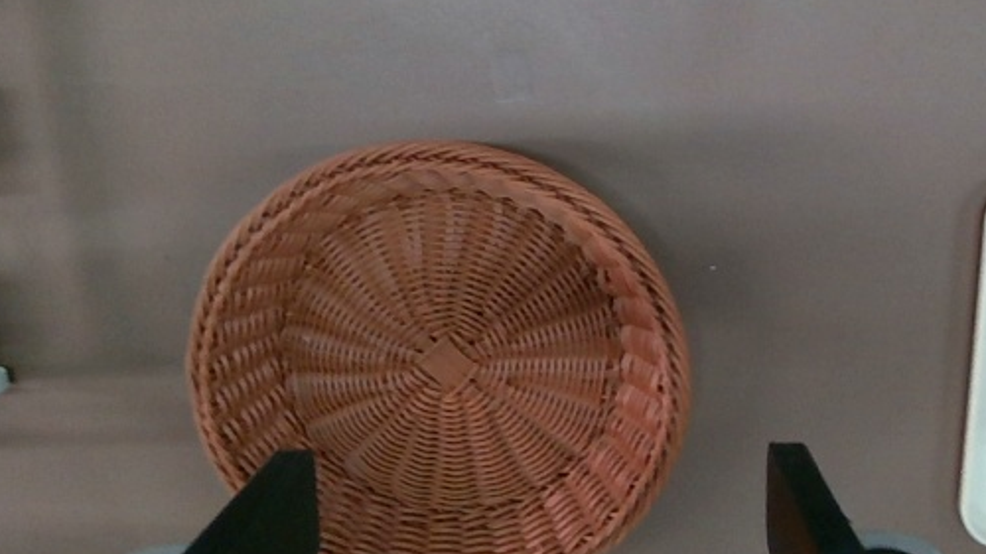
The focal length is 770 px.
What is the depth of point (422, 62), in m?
0.475
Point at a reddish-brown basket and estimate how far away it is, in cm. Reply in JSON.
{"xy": [426, 314], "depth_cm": 48.8}
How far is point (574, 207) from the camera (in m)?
0.432
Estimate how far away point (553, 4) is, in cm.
47.0
